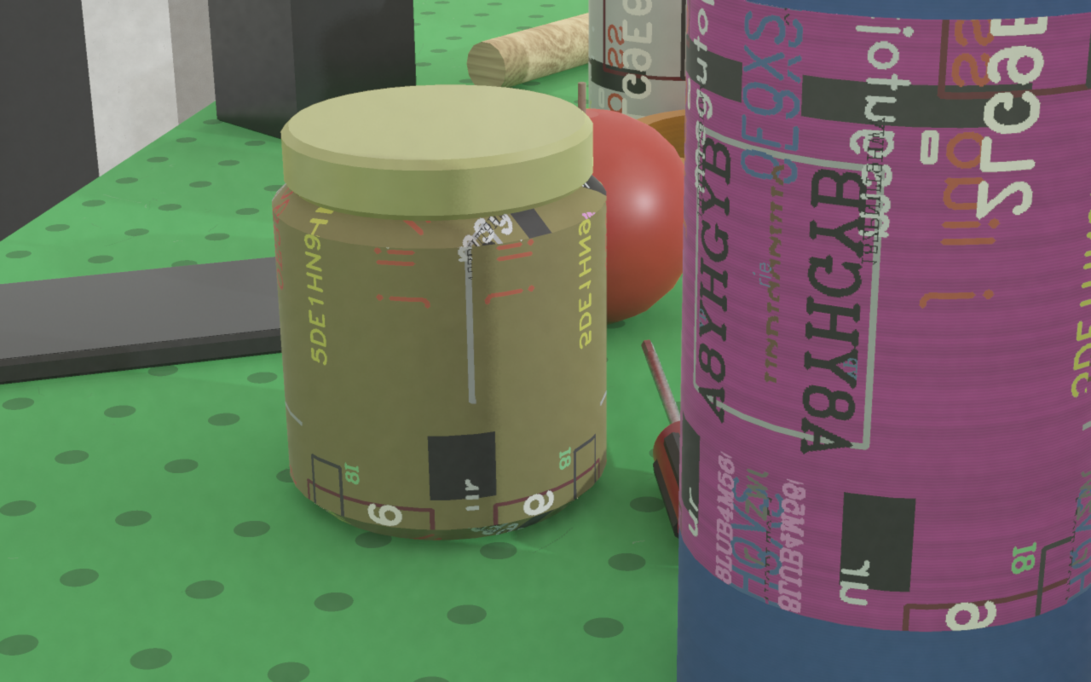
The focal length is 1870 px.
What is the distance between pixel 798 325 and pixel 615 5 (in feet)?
1.53

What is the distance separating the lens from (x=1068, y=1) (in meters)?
0.31

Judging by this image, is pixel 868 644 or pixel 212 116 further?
pixel 212 116

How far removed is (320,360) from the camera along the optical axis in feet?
1.51

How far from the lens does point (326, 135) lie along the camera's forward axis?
0.46 metres

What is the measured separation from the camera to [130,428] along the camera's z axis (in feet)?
1.77

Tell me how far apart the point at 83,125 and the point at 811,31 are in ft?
7.55

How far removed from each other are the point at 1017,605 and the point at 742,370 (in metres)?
0.07

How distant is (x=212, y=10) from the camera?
84.8 cm

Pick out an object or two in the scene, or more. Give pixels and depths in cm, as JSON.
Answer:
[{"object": "jar", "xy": [442, 308], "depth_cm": 44.3}]

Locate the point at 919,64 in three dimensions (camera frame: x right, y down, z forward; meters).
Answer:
(0.062, -0.046, 0.311)

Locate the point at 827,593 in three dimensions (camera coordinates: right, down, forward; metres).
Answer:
(0.053, 0.048, 0.351)

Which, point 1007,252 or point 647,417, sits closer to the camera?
point 1007,252

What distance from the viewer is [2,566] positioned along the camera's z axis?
0.46 m

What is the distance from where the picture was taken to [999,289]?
1.067ft

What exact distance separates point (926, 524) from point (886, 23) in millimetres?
93

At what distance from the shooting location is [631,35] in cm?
78.0

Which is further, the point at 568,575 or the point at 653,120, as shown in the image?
the point at 653,120
